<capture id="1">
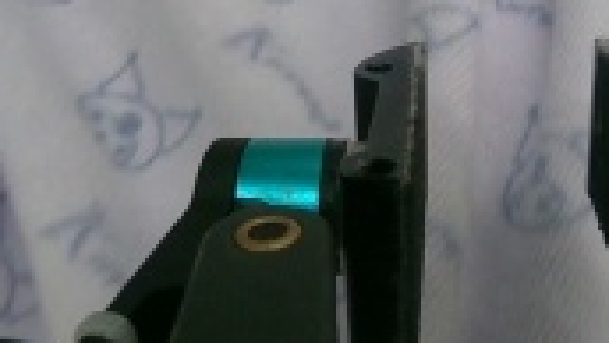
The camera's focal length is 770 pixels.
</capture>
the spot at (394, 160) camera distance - 8 centimeters
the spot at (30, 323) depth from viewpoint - 15 centimeters
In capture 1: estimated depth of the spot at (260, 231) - 7 centimeters
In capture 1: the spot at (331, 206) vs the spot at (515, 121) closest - the spot at (331, 206)
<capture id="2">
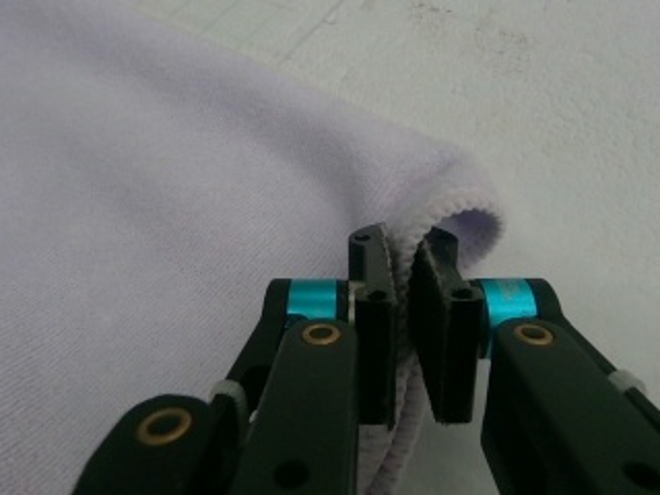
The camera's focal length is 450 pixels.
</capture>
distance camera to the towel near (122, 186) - 14 centimeters
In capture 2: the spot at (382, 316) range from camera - 8 centimeters
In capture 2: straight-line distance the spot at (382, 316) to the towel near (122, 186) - 10 centimeters
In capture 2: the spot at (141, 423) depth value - 6 centimeters
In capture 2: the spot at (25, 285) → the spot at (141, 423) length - 9 centimeters
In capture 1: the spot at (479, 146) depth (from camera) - 15 centimeters
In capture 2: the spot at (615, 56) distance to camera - 14 centimeters
